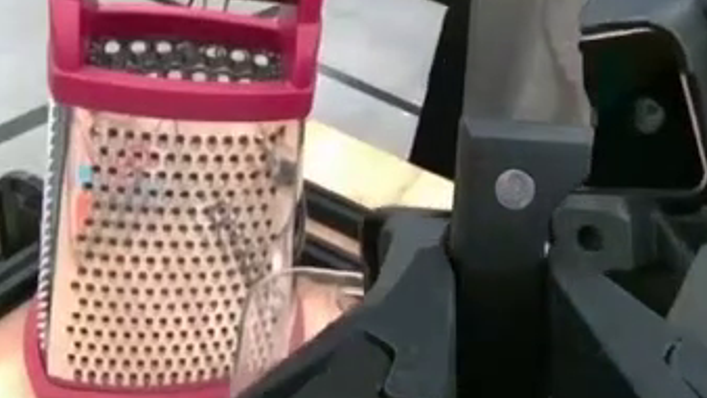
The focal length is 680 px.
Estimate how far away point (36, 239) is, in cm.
47.0
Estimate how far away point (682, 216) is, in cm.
16.4
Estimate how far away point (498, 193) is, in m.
0.097
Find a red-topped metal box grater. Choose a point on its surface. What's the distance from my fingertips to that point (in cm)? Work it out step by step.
Where the fingertips would meet: at (499, 274), depth ≈ 11.0 cm
Red-topped metal box grater: at (183, 78), depth ≈ 30.3 cm
Ahead = object depth − fingertip depth = 30.3 − 11.0 = 19.3 cm
Right of the fingertips ≈ -12.4 cm
Down from the fingertips ≈ -5.4 cm
Total distance = √(ahead² + right² + down²) = √(19.3² + (-12.4)² + (-5.4)²) = 23.6 cm
